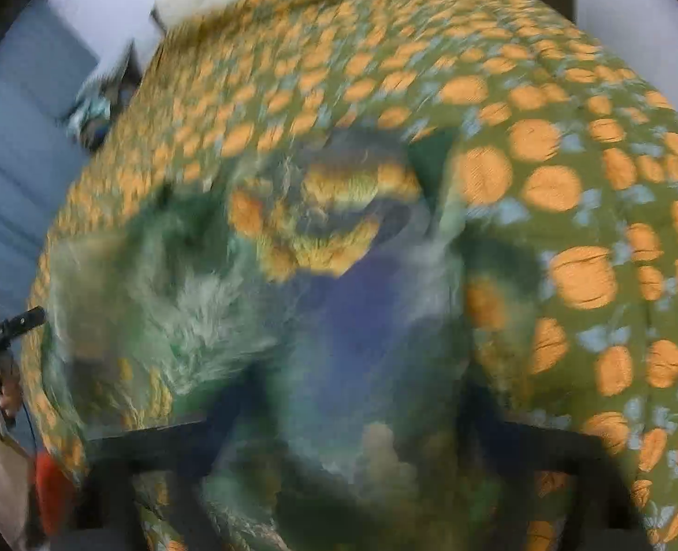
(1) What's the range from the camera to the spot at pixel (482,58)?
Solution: About 21.8 cm.
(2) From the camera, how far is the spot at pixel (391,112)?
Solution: About 22.9 cm.
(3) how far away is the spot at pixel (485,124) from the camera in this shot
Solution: About 18.4 cm.
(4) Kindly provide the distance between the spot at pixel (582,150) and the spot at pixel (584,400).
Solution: About 17.7 cm.
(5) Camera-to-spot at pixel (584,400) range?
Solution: About 9.9 cm.
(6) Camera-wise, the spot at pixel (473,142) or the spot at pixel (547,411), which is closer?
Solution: The spot at pixel (547,411).
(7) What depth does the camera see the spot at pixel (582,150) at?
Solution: About 14.1 cm.
